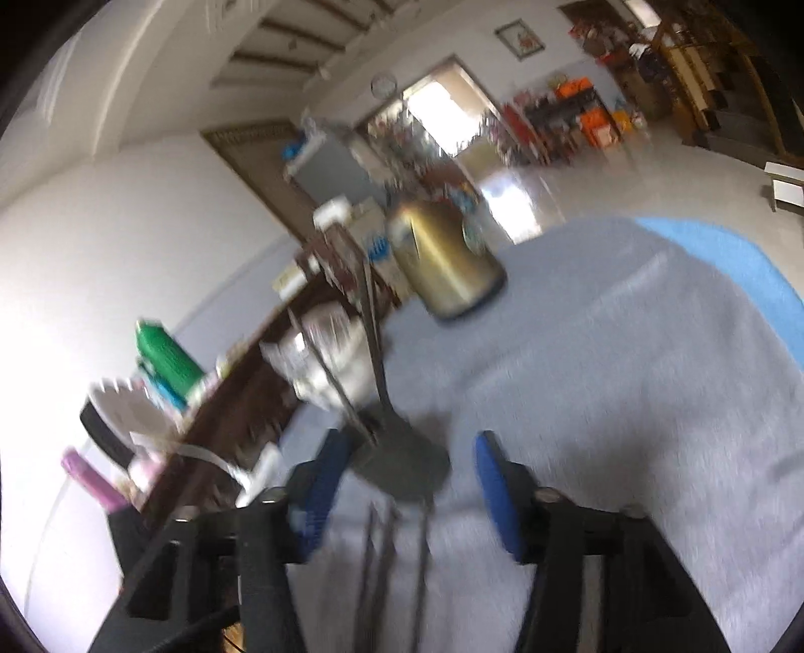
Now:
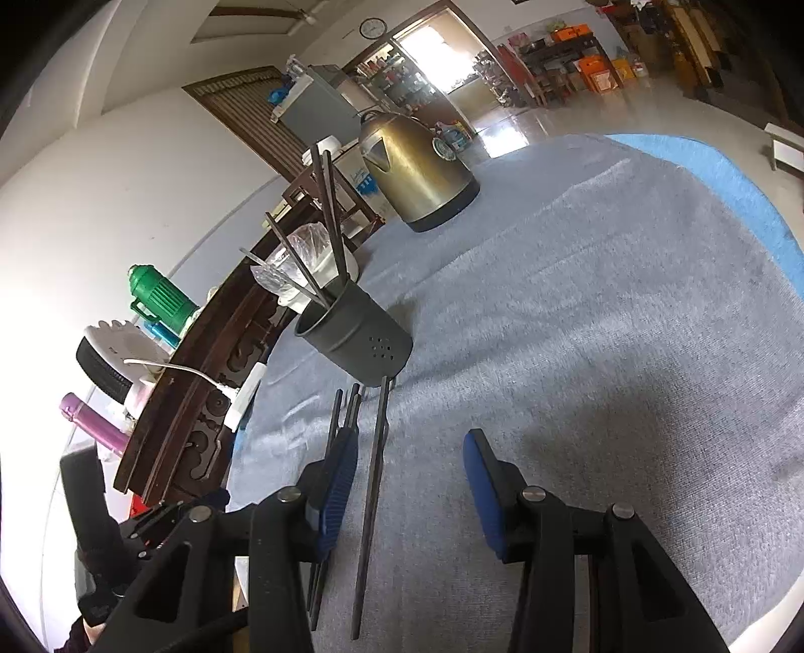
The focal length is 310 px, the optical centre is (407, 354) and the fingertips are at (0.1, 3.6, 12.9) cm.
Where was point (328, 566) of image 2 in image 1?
out of view
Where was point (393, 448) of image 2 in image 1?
[437, 578]
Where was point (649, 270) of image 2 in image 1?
[694, 399]
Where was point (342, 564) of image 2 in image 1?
out of view
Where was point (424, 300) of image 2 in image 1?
[460, 414]
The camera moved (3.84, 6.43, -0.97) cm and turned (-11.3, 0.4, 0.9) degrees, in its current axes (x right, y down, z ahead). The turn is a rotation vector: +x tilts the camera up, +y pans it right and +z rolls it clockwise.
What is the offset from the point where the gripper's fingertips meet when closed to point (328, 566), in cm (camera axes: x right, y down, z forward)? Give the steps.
In image 1: out of view, so can't triangulate
Depth ~ 21.7 cm
Right of the camera ~ -6.9 cm
Down from the camera ~ 18.5 cm
From the fingertips = (right, down, depth) - fingertips = (-6.9, 18.5, 21.7) - (0.1, 3.6, 12.9) = (-7.0, 14.9, 8.8) cm
Between the fingers? no
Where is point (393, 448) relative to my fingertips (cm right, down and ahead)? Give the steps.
In image 1: (437, 578)
Lens distortion: too large to triangulate
Depth ~ 25.9 cm
Right of the camera ~ -1.2 cm
Down from the camera ~ 8.1 cm
From the fingertips = (right, down, depth) - fingertips = (-1.2, 8.1, 25.9) - (0.1, 3.6, 12.9) = (-1.3, 4.5, 13.0) cm
Between the fingers? no
